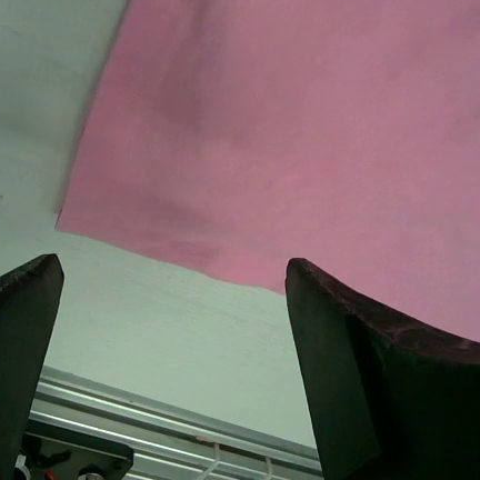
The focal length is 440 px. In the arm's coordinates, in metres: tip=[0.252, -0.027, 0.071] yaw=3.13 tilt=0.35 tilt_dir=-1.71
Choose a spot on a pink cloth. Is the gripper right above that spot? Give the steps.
Pink cloth: at (337, 108)
Spot straight below the gripper: (170, 186)
Offset right in the picture ~ 0.071 m
Offset up in the picture ~ 0.037 m
Picture right, in the arm's axes = (cos(yaw), sin(yaw)) = (cos(3.13), sin(3.13)) = (-1.000, 0.012)
Picture up, in the arm's axes = (-sin(yaw), cos(yaw)) = (-0.012, -1.000)
Move = offset right * picture right + offset up * picture up = 0.071 * (-1.000, 0.012) + 0.037 * (-0.012, -1.000) = (-0.071, -0.036) m
New position = tip + move = (0.252, -0.027) + (-0.071, -0.036) = (0.181, -0.063) m
Distance to move = sqrt((-0.071)**2 + (-0.036)**2) = 0.080 m
Lined up (within 0.02 m)? 0.080 >= 0.02, so no
